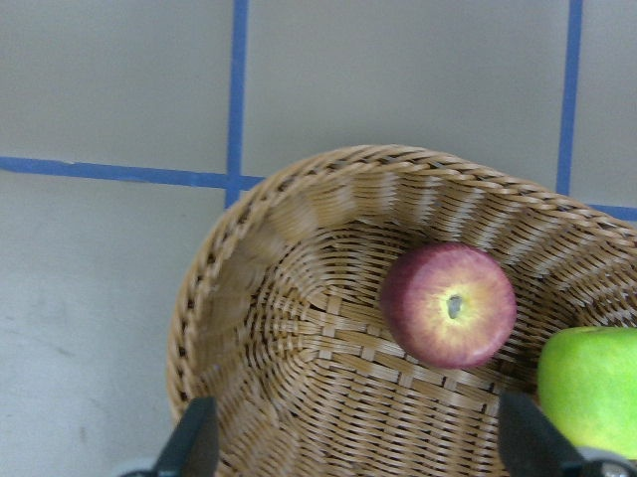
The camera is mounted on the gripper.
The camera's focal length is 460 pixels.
Input: Does the direction the gripper faces take it within 2 cm of the basket near [280, 333]? Yes or no?
Output: no
Input: relative position of the apple near [448, 295] wrt fingertips in gripper coords
Output: right by 5.7 cm / up by 1.8 cm / forward by 9.5 cm
Input: From the tips of the fingers, how far forward along the approach axis is the basket near [280, 333]?
Output: 14.3 cm
